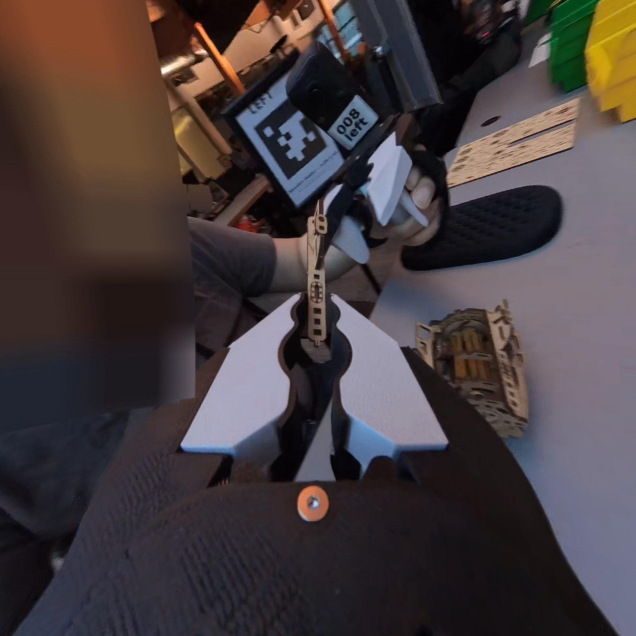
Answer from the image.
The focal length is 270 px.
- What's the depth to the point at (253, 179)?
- around 3498 mm
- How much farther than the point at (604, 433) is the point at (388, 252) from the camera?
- around 1665 mm
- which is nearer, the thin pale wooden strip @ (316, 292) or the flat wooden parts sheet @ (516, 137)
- the thin pale wooden strip
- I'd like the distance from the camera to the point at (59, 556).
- around 242 mm
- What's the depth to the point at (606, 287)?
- around 228 mm
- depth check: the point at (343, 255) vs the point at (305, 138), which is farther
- the point at (305, 138)
